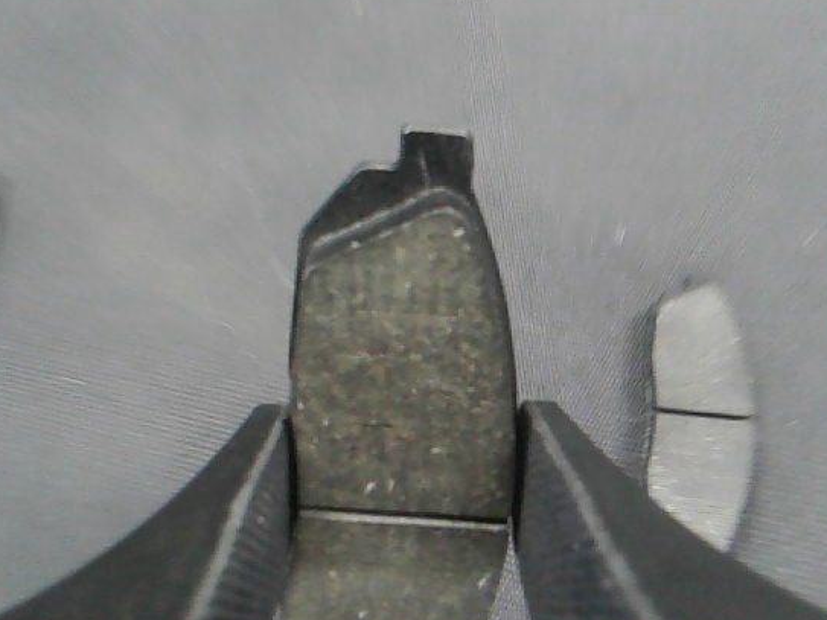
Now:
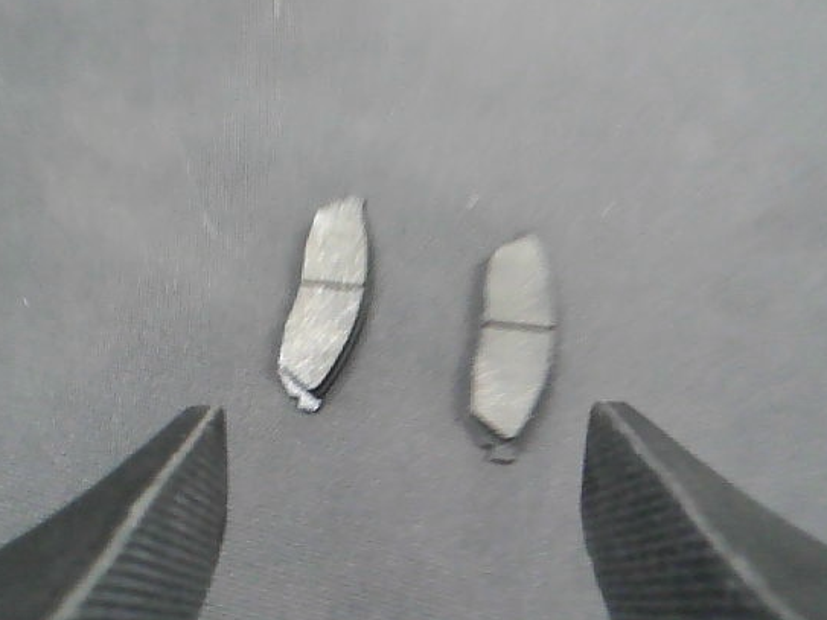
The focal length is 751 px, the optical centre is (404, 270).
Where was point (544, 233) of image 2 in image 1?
[724, 278]
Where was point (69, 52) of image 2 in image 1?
[115, 67]
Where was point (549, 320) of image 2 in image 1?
[745, 407]
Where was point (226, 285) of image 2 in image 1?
hidden
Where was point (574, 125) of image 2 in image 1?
[753, 124]
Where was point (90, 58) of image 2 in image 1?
[139, 73]
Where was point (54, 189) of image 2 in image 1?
[102, 237]
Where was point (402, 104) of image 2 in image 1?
[519, 108]
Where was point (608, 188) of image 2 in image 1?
[808, 209]
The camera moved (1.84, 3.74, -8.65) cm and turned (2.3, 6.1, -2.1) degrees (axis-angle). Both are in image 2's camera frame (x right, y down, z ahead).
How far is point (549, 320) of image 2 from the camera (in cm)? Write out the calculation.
Match in image 1: (745, 407)
Lens distortion: small
With the camera's turn undone = (745, 407) rotated by (-2.3, -6.1, 2.1) degrees = (650, 443)
Shift in y = 443 - 320 = 123 px
Pixels from centre = 443 - 270 = 173 px
Depth = (focal length * move down - pixels from centre * move ahead) / shift = (751 * 3.74 - 173 * (-8.65)) / 123 = (2808.74 - (-1496.45)) / 123 = 4305.19 / 123 = 35.0 cm
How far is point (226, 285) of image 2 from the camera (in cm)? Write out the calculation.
Match in image 1: hidden, so can't triangulate
Depth ~ 38.8 cm
